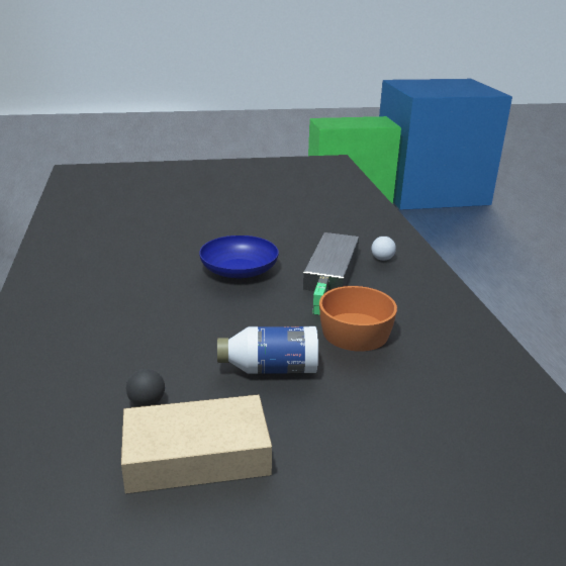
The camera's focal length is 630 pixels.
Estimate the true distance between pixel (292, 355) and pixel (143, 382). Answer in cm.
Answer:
17
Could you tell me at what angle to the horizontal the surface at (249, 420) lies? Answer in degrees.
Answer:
0
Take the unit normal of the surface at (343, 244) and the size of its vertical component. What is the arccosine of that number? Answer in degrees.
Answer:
0
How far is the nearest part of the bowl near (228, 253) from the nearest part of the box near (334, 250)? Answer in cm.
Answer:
5
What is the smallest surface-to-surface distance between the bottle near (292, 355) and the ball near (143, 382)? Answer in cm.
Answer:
7
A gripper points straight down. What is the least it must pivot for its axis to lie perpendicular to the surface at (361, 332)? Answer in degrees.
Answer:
85
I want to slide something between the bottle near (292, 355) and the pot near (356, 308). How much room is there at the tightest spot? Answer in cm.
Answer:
3
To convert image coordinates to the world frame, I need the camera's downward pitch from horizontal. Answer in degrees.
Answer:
29
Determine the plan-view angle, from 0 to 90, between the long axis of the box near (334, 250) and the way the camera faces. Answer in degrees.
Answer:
14
